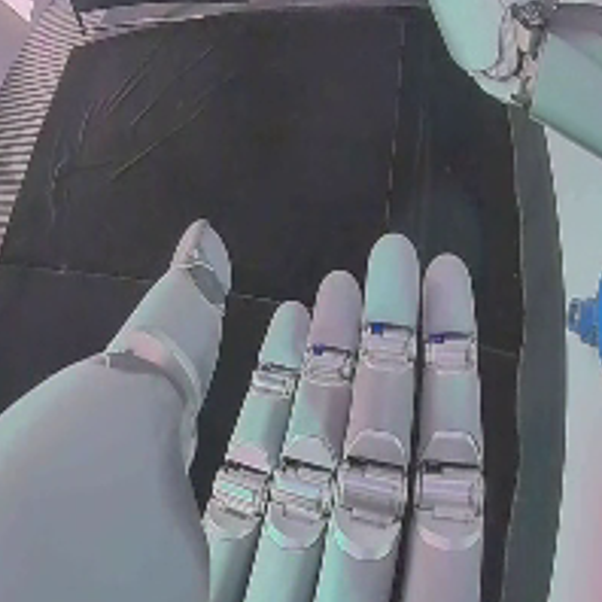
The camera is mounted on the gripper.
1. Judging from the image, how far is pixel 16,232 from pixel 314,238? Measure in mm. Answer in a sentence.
In the real scene, pixel 16,232 and pixel 314,238 are separated by 828 millimeters, point to point.
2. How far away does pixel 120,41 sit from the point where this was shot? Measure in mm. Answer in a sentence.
From the lens, pixel 120,41 is about 1232 millimeters away.
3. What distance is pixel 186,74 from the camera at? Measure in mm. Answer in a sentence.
The depth of pixel 186,74 is 1105 millimeters.
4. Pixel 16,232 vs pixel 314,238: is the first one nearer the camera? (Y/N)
N
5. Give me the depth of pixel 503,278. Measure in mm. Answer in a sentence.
The distance from the camera to pixel 503,278 is 782 millimeters.
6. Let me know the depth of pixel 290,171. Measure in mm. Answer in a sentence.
Seen from the camera, pixel 290,171 lies at a depth of 926 millimeters.
